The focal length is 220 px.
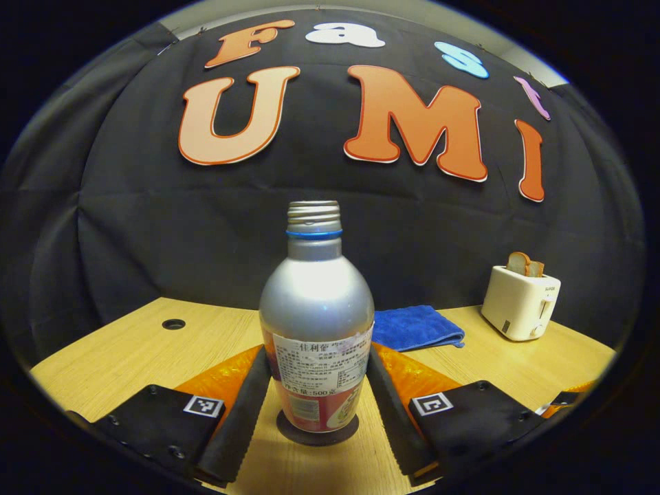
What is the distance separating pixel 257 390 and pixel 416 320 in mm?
398

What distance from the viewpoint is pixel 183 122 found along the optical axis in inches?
13.89

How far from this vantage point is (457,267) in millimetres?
482

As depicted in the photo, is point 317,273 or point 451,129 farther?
point 451,129

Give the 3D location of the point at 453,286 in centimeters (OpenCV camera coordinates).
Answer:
(32.3, 11.2, 50.1)

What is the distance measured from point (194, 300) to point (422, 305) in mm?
565

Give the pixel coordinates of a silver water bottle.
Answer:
(316, 309)

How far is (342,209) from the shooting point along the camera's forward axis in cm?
42.4

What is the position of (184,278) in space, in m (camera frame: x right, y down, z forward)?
(-0.344, 0.082, 0.436)

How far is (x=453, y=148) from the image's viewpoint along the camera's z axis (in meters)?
0.397

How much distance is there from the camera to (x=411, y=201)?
0.430 meters

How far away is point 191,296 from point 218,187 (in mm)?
307

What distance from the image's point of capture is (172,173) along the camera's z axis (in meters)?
0.373

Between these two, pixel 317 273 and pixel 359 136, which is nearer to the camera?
pixel 317 273

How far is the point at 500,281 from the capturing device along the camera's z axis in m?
0.429

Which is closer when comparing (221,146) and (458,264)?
(221,146)

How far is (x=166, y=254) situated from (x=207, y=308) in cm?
17.9

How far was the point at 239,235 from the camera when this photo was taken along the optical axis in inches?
16.67
